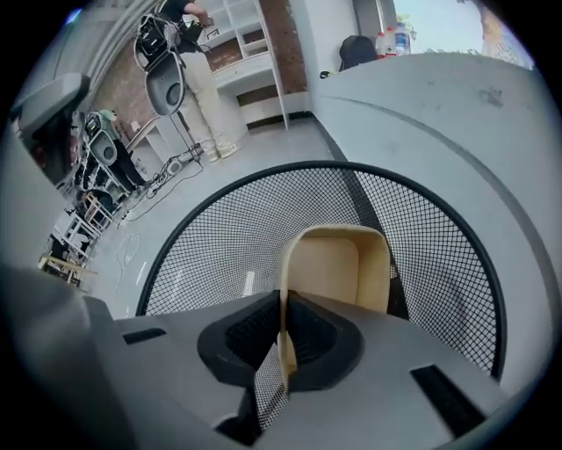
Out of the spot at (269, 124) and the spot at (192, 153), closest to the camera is the spot at (192, 153).
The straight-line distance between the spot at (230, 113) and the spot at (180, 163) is three feet.
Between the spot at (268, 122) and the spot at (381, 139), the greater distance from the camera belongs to the spot at (268, 122).
